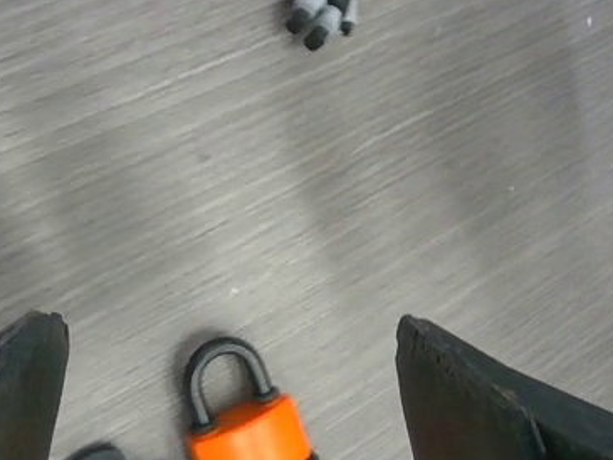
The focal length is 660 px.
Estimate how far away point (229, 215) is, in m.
0.247
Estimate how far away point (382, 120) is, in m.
0.271
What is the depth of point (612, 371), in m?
0.352
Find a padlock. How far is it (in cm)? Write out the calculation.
Pixel: (254, 459)
Opposite edges: (192, 454), (298, 412)
Span in pixels = sqrt((298 - 192)^2 + (454 - 412)^2) = 114 px
Physical span ≈ 4.2 cm
Depth = focal length * physical span / span in pixels = 660 * 4.2 / 114 = 24.3 cm
